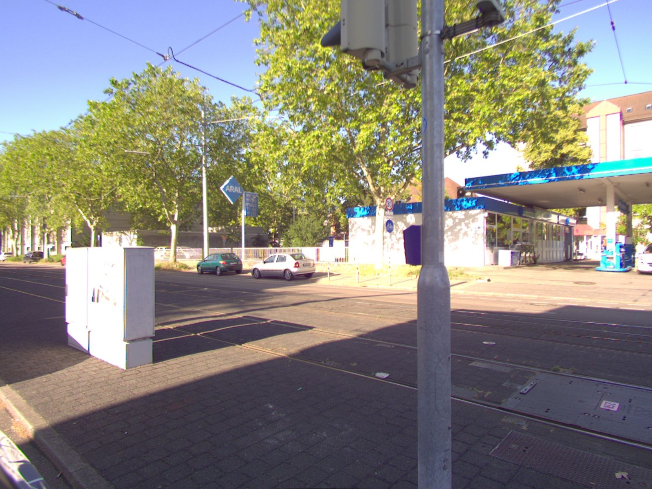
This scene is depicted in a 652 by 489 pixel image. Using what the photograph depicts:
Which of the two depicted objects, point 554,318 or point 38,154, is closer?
point 554,318

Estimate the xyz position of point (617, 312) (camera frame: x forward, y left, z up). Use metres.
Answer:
(8.91, -6.37, -1.45)

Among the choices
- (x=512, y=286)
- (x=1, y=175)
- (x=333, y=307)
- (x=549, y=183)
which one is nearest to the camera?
(x=333, y=307)

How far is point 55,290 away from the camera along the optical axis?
49.3ft

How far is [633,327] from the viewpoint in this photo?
22.8 ft

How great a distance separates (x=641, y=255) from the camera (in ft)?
70.5

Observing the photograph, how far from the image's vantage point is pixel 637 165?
712 inches

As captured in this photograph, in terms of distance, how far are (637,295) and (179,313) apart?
13488 mm

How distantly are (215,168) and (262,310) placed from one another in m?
25.5

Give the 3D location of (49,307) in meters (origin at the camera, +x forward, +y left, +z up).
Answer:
(10.22, 6.96, -1.55)

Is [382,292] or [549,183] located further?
[549,183]

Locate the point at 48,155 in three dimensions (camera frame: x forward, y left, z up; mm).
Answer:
(39001, 26664, 8348)

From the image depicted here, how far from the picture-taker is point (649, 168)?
1780 centimetres

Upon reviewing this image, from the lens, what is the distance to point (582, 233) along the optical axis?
48.1 m

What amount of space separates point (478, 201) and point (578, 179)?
15.8ft

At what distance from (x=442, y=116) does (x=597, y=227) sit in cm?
5818

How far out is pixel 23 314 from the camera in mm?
8950

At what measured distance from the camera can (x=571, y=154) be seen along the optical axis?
4841cm

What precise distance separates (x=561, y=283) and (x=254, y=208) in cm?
2233

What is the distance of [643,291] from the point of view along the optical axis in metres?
13.3

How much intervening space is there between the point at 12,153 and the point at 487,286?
58471 millimetres

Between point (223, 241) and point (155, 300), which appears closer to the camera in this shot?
point (155, 300)

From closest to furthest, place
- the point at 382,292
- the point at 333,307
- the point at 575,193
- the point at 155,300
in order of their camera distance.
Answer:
1. the point at 155,300
2. the point at 333,307
3. the point at 382,292
4. the point at 575,193
